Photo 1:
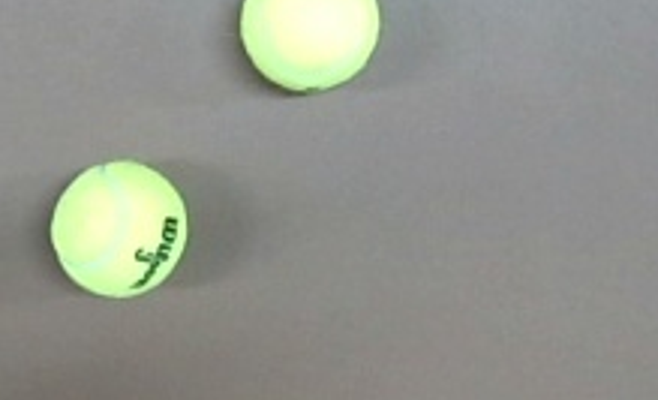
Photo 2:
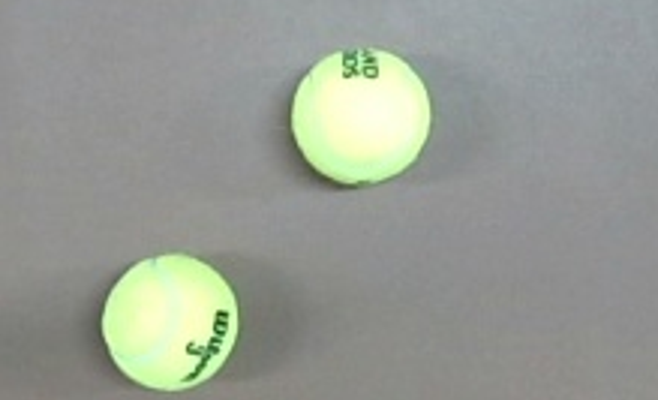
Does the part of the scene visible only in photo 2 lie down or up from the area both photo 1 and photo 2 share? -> up
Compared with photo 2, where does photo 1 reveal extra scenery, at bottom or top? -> bottom
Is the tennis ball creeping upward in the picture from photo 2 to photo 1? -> yes
